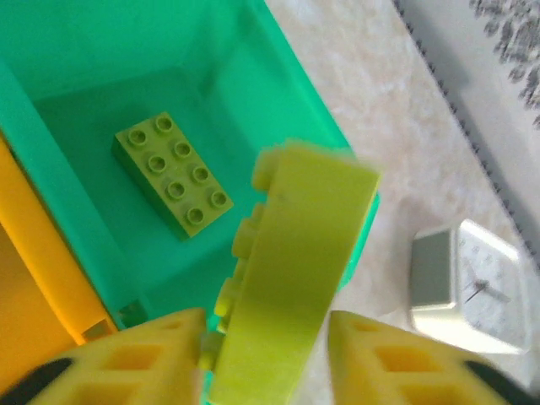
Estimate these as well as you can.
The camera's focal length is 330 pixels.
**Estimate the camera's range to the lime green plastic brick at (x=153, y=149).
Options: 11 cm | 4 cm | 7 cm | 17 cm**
17 cm

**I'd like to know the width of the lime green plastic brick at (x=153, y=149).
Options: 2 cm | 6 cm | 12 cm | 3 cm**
3 cm

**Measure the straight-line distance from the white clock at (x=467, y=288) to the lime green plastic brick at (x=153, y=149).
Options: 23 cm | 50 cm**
23 cm

